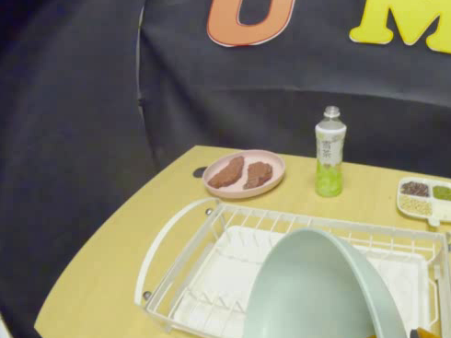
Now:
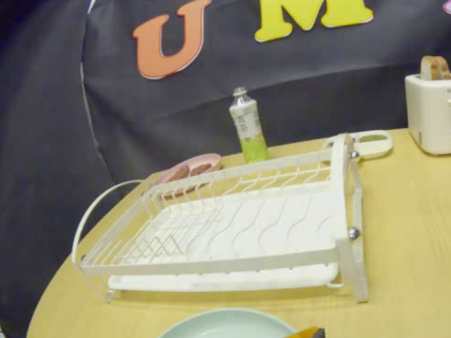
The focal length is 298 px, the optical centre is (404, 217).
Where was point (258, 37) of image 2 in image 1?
[352, 35]
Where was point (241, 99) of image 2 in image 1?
[332, 124]
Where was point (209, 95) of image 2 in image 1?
[281, 83]
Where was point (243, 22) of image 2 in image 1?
[340, 12]
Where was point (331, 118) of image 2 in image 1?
[404, 148]
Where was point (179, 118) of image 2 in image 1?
[239, 97]
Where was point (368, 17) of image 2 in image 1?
out of view
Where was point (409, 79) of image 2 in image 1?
out of view
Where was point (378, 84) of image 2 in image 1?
out of view
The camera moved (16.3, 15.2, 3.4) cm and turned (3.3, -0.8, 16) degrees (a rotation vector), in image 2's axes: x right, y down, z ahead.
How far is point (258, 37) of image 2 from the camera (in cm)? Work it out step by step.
Same point in image 1: (352, 35)
Lens distortion: too large to triangulate
Depth by eye ~ 62.1 cm
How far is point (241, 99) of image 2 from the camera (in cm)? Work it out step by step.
Same point in image 1: (332, 124)
Lens distortion: too large to triangulate
Depth by eye ~ 50.9 cm
